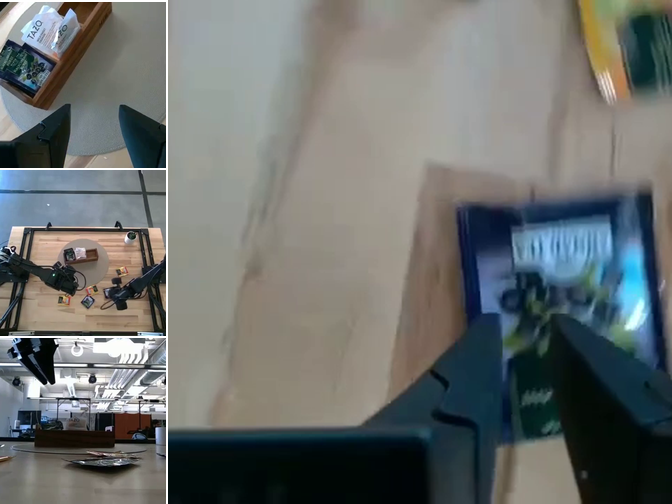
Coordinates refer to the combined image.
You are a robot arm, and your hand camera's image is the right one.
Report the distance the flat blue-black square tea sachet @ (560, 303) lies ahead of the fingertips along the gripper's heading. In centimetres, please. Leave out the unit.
3.3
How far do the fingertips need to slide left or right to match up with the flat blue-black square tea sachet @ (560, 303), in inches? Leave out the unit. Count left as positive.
-0.5
